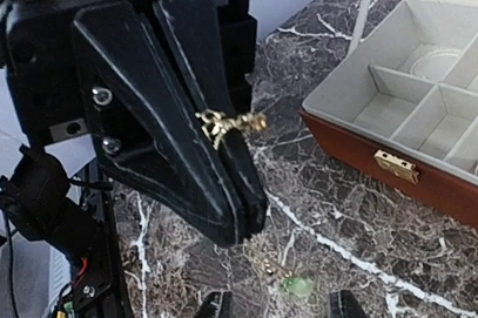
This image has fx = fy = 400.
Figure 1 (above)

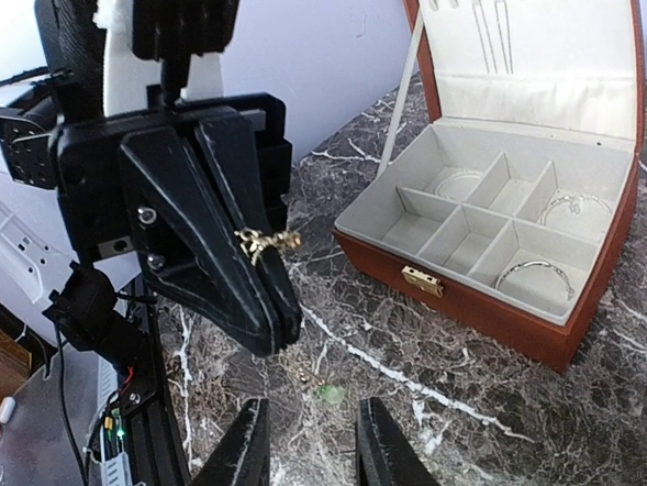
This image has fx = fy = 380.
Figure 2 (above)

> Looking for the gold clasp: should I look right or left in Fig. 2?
right
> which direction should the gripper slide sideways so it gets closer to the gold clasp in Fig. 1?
right
